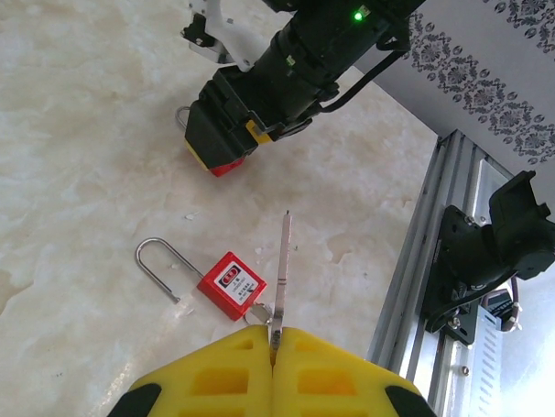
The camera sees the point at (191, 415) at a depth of 5.9 cm.
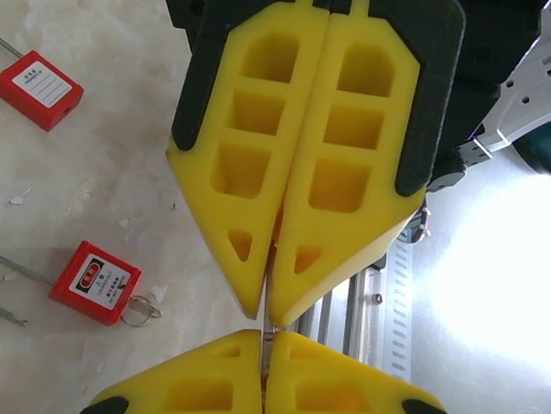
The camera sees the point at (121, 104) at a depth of 35.2 cm.
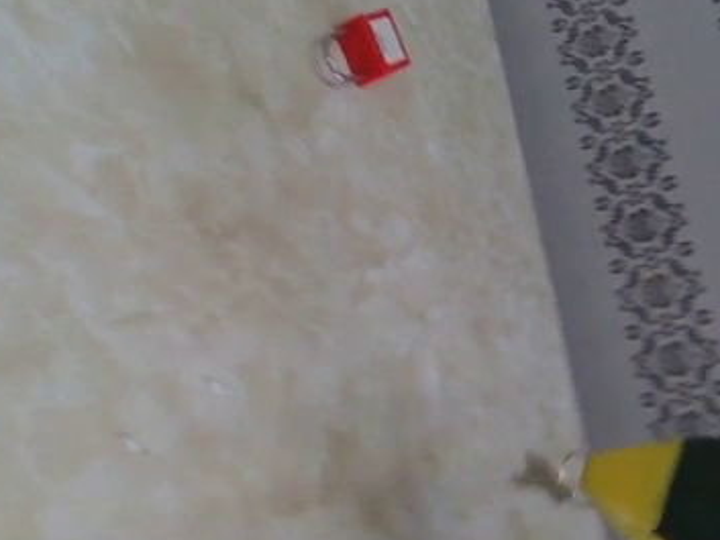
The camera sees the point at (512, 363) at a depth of 58.8 cm.
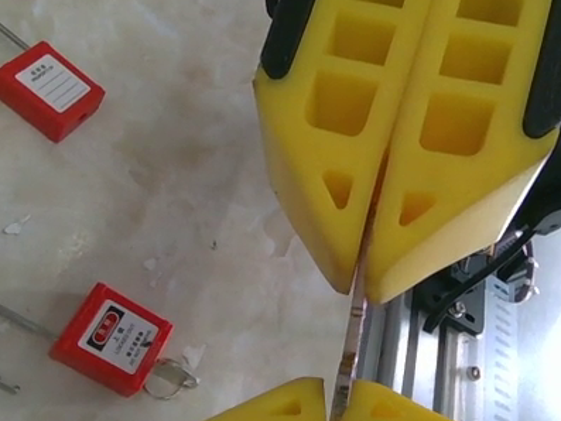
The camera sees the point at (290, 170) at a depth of 9.4 cm.
